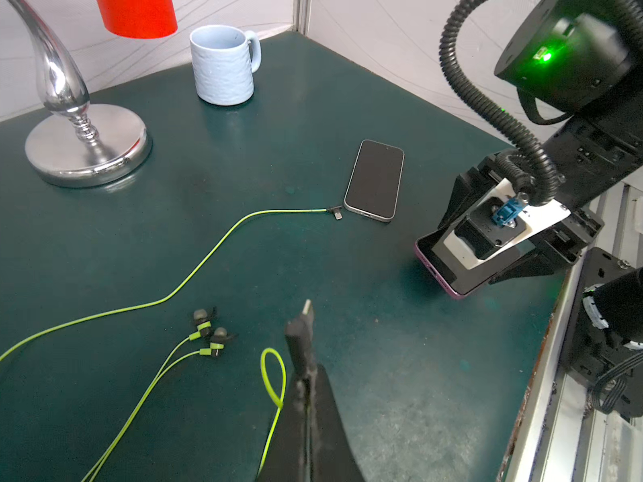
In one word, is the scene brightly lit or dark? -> Bright
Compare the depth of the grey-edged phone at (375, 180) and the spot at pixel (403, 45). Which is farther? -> The spot at pixel (403, 45)
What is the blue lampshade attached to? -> The shade is red-orange, on a metal lamp.
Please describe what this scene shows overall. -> A dark green tabletop holds a lamp with a shiny metal base, a pale mug, a phone and some bright green cables with earbuds. On the right, a black robot arm has its gripper at another dark, phone-like device. A dark gripper tip also pokes up from the bottom of the view.
